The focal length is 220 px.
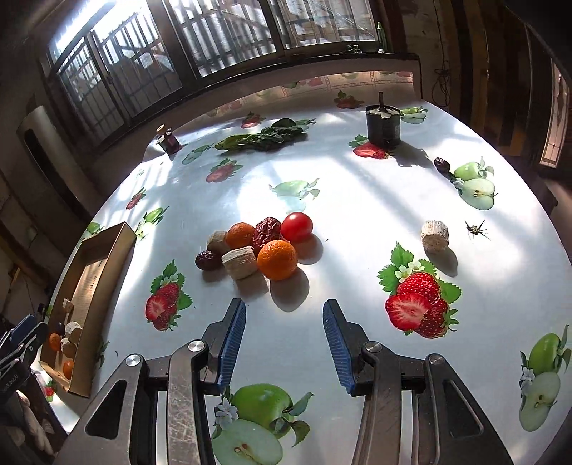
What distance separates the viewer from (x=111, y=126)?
129.6 cm

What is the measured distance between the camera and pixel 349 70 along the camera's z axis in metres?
0.853

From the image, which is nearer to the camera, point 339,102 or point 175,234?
point 175,234

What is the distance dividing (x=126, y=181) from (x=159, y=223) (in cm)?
39.1

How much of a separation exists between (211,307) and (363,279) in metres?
0.150

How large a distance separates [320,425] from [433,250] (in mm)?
180

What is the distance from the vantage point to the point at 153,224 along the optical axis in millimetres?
343

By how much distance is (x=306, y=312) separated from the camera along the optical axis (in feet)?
0.593

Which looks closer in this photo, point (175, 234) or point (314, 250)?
point (314, 250)

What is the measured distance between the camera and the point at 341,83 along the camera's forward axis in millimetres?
452

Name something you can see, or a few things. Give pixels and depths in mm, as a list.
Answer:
- big round table (358, 200): 245 mm
- orange (277, 259): 189 mm

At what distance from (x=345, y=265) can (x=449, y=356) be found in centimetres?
12.7

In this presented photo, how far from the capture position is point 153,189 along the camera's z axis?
45.0 cm

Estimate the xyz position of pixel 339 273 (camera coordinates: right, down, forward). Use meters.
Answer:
(0.052, 0.024, 0.195)

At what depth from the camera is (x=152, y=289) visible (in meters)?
0.246

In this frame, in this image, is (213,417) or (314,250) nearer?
(213,417)

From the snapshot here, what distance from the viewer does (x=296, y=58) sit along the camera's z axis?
0.849m

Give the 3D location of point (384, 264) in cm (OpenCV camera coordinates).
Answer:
(9.3, 1.6, 18.6)
